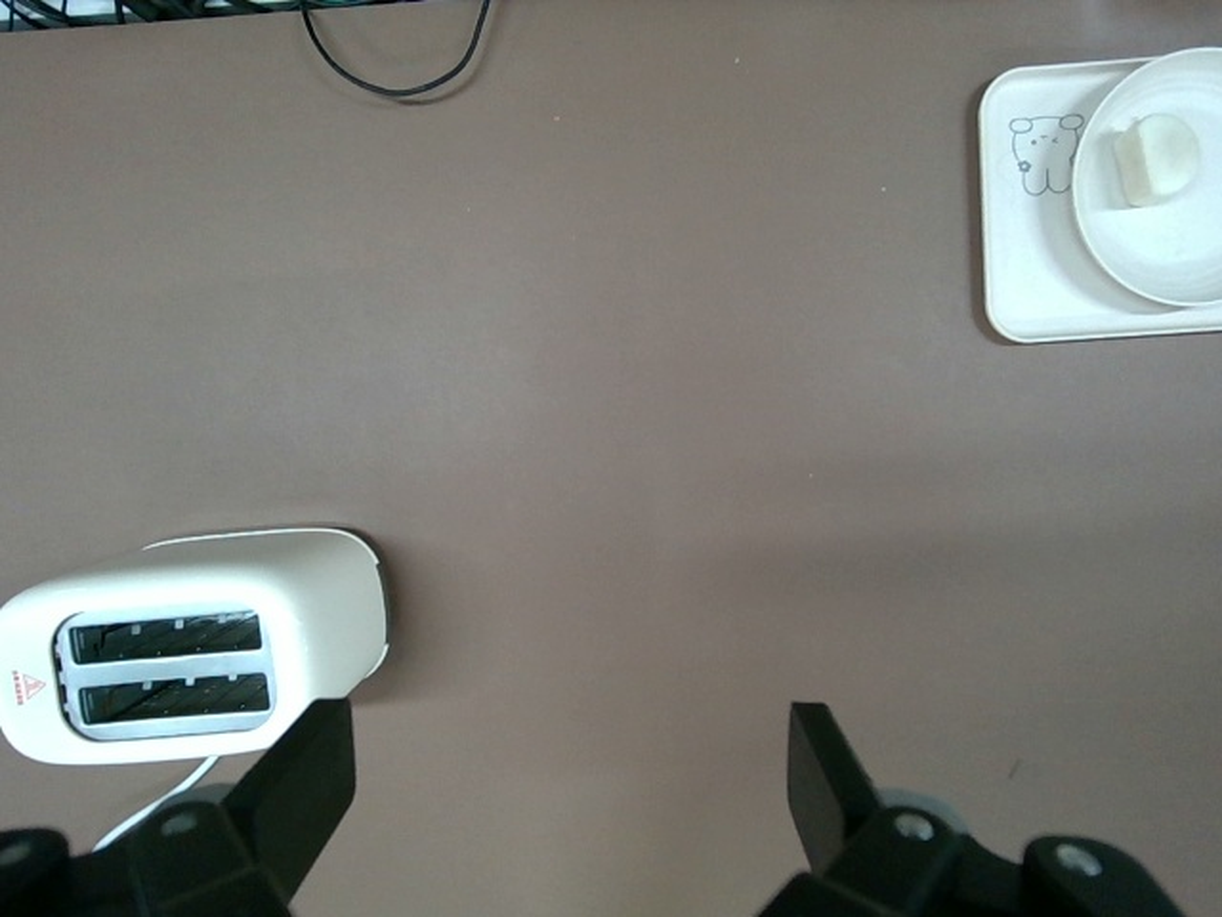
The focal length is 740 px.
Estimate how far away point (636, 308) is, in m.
0.621
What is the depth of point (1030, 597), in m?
0.633
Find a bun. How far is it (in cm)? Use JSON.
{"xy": [1152, 155], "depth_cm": 59.5}
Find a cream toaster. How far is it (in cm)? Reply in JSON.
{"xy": [191, 642], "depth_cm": 50.1}
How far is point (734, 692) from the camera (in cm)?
64.3
